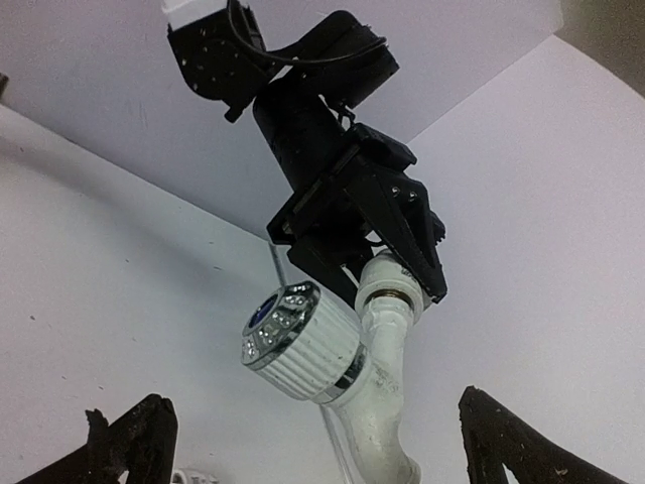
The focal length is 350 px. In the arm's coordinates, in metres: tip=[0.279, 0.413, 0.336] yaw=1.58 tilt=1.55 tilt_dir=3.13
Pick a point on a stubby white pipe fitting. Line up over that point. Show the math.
Stubby white pipe fitting: pixel (303, 347)
Spot straight below the gripper: below the picture
Gap right in the picture ≈ -0.004 m
Gap up in the picture ≈ 0.031 m
Picture right, in the arm's axes = (cos(yaw), sin(yaw)) = (cos(1.58), sin(1.58)) = (-0.009, 1.000)
Picture up, in the arm's axes = (-sin(yaw), cos(yaw)) = (-1.000, -0.009)
Move = gap right · picture right + gap up · picture up = -0.004 · (-0.009, 1.000) + 0.031 · (-1.000, -0.009) = (-0.031, -0.004) m
Goal = tip + move = (0.279, 0.413) + (-0.031, -0.004) = (0.248, 0.409) m
Distance to move = √((-0.031)² + (-0.004)²) = 0.031 m
Already lined up (within 0.02 m)? 0.031 ≥ 0.02, so no
